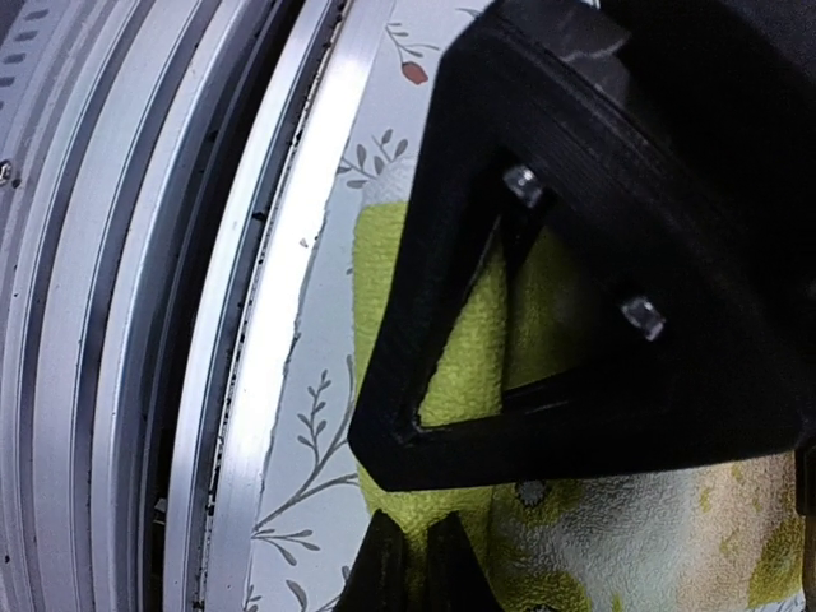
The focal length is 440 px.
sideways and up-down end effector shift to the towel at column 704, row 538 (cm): 9 right, then 2 down
